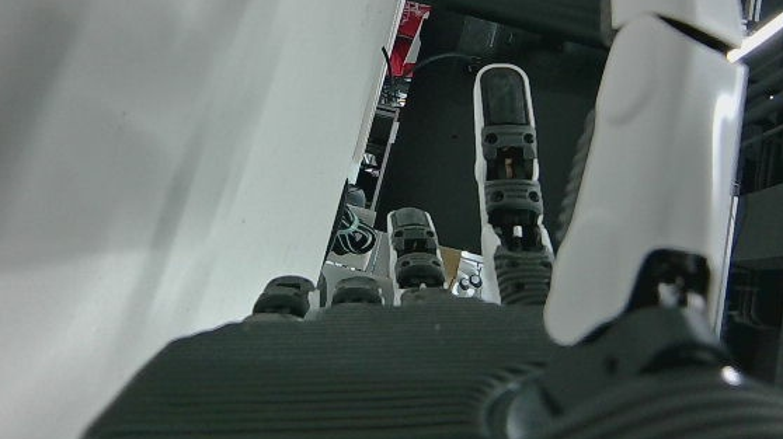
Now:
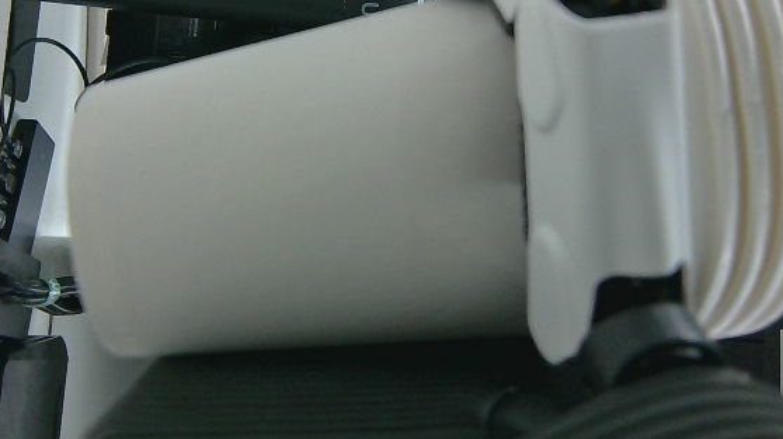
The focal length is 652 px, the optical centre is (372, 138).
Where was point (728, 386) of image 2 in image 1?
on the gripper
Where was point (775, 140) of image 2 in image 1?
out of view
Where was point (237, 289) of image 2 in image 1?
out of view
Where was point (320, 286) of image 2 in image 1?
out of view
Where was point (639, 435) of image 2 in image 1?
on the gripper
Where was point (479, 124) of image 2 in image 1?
out of view
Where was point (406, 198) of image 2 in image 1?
out of view
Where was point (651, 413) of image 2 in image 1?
on the gripper
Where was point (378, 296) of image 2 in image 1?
out of view
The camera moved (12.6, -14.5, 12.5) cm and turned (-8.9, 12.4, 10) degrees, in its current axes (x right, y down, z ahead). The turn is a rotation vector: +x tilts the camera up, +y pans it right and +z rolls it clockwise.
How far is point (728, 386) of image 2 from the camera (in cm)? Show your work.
Match in image 1: it moves with the camera, so can't triangulate
Depth by eye ≈ 7.3 cm
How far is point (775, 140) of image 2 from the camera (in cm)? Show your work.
Match in image 1: out of view, so can't triangulate
Depth by eye ≈ 9.2 cm
